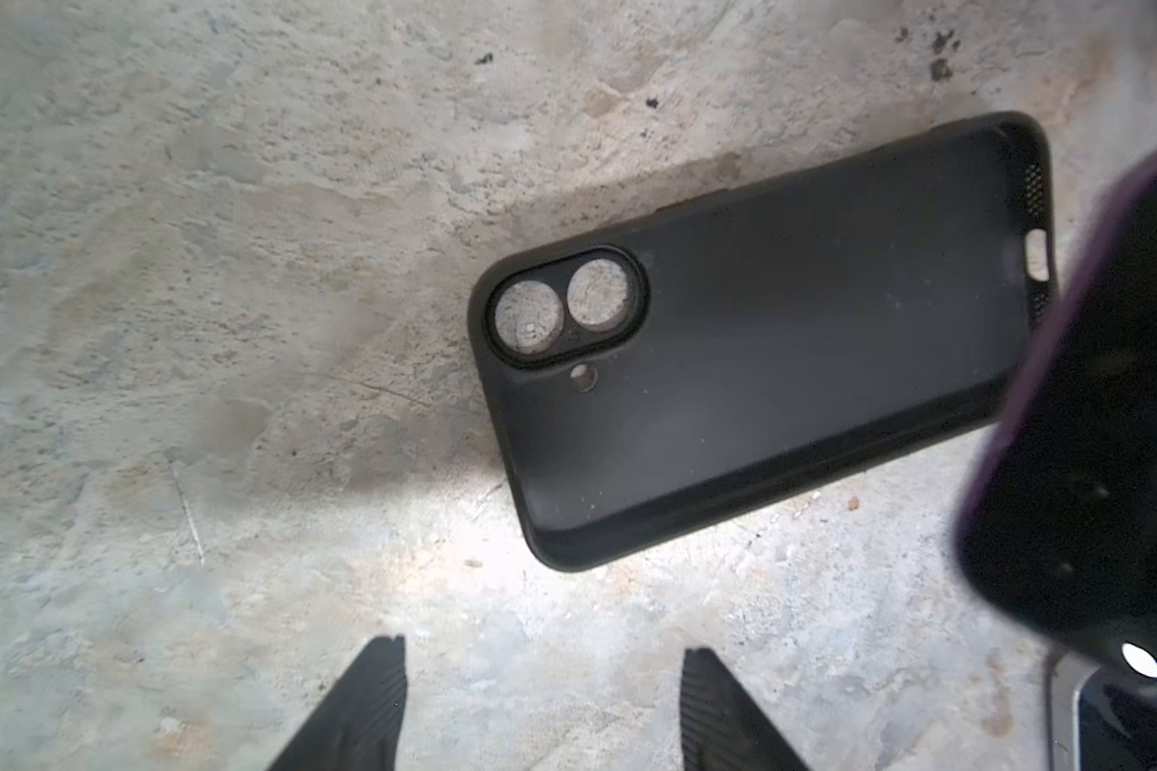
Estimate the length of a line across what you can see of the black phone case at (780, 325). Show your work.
Physical size ~ 7.8 cm
Endpoints: (737, 189), (829, 479)
Size in pixels = sqrt((829 - 737)**2 + (479 - 189)**2) = 304 px
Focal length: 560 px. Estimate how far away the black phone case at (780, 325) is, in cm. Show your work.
Distance = focal length * physical size / size in pixels = 560 * 7.8 / 304 = 14.4 cm
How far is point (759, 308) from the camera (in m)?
0.145
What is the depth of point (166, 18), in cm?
11.6
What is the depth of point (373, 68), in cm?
12.3
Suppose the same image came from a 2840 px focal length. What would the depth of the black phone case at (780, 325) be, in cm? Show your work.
Distance = focal length * physical size / size in pixels = 2840 * 7.8 / 304 = 72.9 cm
